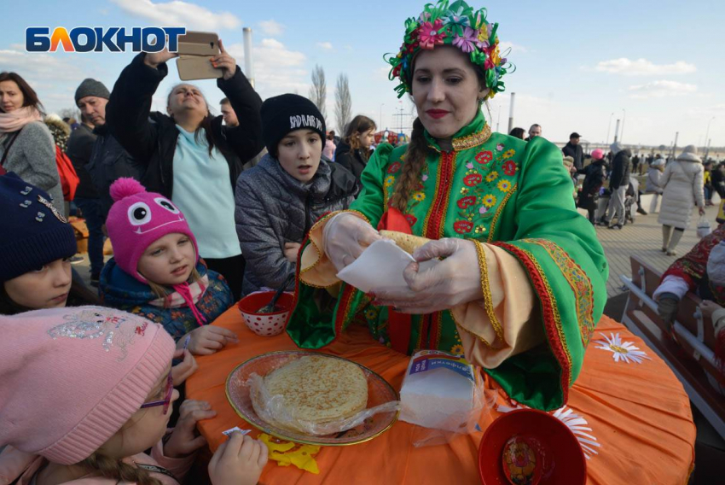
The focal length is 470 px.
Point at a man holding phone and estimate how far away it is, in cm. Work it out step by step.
Pixel: (191, 145)
Edges: (163, 50), (240, 294)
Size in pixels = sqrt((240 - 163)**2 + (294 - 50)**2) = 256 px
Physical size ~ 100.4 cm
Depth = focal length * physical size / size in pixels = 470 * 100.4 / 256 = 184.3 cm
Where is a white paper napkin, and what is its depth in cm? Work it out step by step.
Pixel: (380, 267)
Edges: (338, 277), (437, 260)
Size in pixels = sqrt((437 - 338)**2 + (277 - 260)**2) = 100 px
Physical size ~ 15.5 cm
Depth = focal length * physical size / size in pixels = 470 * 15.5 / 100 = 72.8 cm
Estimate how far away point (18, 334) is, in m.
0.713
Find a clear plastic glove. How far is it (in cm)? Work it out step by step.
Pixel: (437, 279)
Edges: (374, 304), (478, 257)
Size in pixels = sqrt((478 - 374)**2 + (304 - 257)**2) = 114 px
Physical size ~ 16.5 cm
Depth = focal length * physical size / size in pixels = 470 * 16.5 / 114 = 68.0 cm
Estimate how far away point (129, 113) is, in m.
1.661
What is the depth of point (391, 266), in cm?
72.1
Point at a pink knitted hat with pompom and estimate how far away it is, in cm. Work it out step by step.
Pixel: (141, 223)
Edges: (136, 180), (142, 282)
Size in pixels = sqrt((142 - 136)**2 + (282 - 180)**2) = 102 px
Physical size ~ 28.6 cm
Depth = focal length * physical size / size in pixels = 470 * 28.6 / 102 = 131.8 cm
